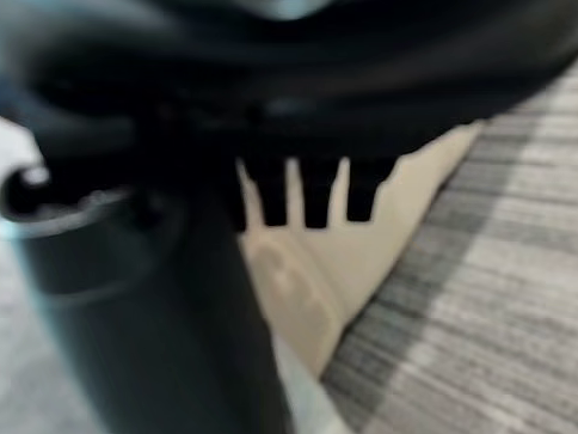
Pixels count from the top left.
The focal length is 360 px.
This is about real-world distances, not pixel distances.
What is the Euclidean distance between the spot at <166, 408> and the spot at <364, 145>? 6 centimetres
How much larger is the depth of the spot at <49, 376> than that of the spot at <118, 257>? 10 centimetres
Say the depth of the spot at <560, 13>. 5 centimetres
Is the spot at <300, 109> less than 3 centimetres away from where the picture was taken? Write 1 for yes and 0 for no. 0
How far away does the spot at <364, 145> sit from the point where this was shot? 7 centimetres
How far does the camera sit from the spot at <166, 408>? 6 centimetres
